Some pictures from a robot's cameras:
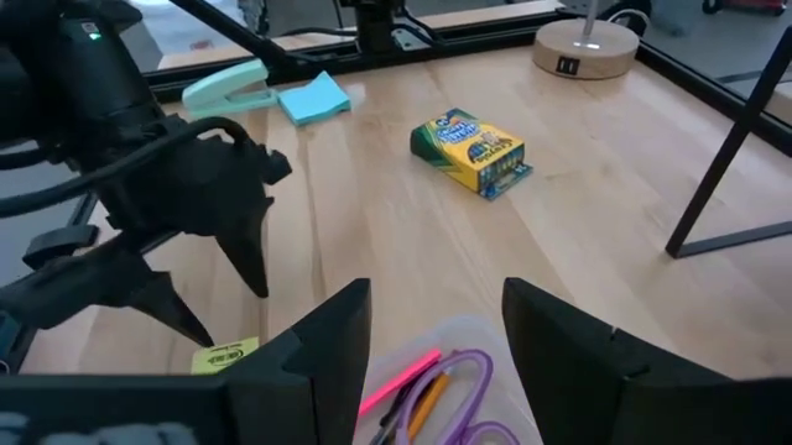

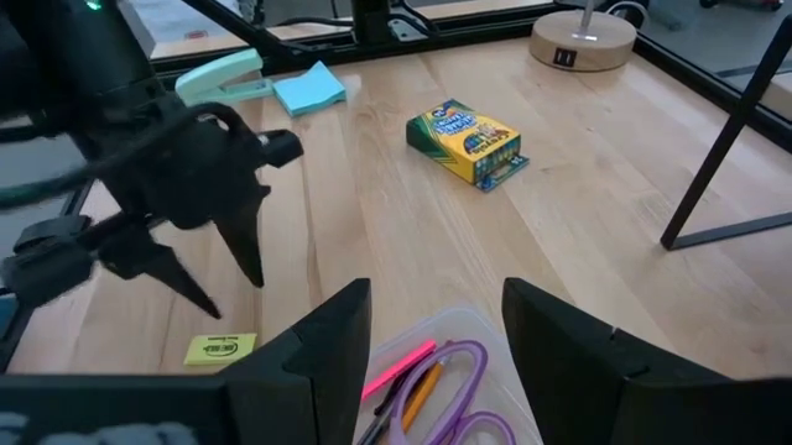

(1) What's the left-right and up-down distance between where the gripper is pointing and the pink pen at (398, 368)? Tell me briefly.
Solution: You'd go 1.0cm left and 12.4cm down.
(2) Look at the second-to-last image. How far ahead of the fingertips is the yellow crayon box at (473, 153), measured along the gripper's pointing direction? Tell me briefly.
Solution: 30.2cm in the pointing direction.
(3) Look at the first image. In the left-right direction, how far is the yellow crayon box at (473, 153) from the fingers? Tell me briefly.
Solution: 6.4cm right, more or less.
